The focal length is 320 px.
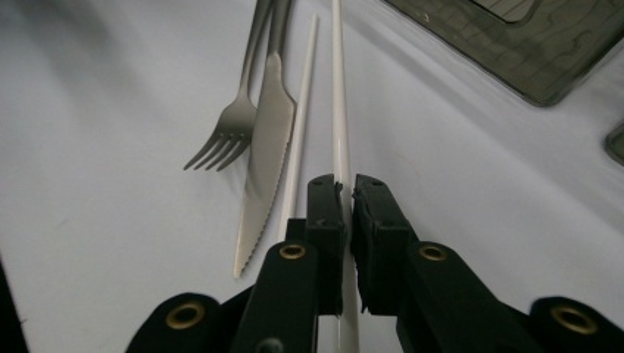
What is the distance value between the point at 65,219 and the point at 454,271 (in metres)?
0.187

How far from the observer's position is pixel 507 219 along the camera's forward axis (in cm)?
14.5

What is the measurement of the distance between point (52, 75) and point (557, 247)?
304 mm

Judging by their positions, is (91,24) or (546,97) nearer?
(546,97)

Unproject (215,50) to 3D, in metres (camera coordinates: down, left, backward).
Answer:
(-0.082, 0.062, -0.206)

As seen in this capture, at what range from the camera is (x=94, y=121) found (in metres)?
0.191

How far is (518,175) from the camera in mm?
153

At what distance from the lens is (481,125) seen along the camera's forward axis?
0.544ft

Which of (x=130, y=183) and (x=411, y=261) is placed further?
(x=130, y=183)

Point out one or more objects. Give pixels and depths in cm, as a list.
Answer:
- knife (265, 147): 16.9 cm
- fork (231, 133): 17.5 cm

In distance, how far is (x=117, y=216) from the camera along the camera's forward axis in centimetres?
16.3

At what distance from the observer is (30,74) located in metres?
0.213

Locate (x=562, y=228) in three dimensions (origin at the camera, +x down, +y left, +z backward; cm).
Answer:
(2.3, -11.2, -14.1)

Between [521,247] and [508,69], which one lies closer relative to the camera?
[521,247]

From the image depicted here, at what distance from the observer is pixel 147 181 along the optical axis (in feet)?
0.559

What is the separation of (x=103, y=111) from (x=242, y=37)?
9.8 cm

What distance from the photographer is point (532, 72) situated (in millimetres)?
157

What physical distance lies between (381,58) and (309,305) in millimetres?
171
